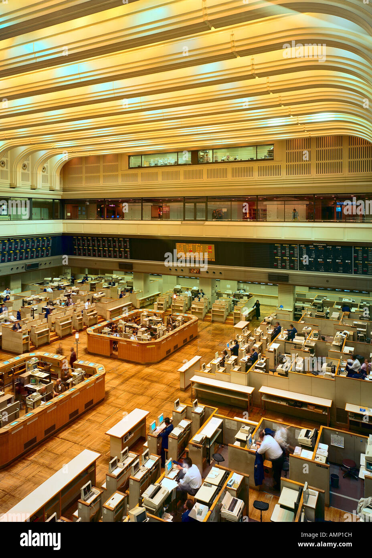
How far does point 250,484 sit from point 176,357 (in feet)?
21.5

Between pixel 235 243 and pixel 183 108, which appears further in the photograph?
pixel 235 243

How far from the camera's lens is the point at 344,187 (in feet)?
47.7

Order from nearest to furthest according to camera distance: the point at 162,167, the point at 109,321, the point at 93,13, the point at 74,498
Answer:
the point at 93,13 < the point at 74,498 < the point at 109,321 < the point at 162,167

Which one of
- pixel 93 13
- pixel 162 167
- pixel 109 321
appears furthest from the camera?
pixel 162 167

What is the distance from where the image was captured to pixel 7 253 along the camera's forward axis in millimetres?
18078

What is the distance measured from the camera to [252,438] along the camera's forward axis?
279 inches

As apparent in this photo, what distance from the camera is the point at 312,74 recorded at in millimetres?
7742

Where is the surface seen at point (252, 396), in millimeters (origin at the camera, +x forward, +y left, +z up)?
(9781, -1815, -3220)

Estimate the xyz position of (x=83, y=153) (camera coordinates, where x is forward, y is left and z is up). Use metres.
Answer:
(18.45, 5.27, 6.49)

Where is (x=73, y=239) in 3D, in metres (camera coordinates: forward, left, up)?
(21.50, 6.79, 2.38)

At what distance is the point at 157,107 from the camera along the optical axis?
31.5ft

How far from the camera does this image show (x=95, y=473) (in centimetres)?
667

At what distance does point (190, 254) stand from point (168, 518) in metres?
13.7

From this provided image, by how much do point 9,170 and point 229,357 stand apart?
47.6 feet

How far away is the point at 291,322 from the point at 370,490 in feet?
28.2

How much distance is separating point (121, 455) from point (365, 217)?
12.5 metres

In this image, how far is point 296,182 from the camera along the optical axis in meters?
15.5

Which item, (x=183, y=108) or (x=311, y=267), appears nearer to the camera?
(x=183, y=108)

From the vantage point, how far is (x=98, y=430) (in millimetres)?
8594

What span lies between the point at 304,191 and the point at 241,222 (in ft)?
9.80

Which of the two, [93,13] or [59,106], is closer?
[93,13]

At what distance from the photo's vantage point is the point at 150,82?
823 cm
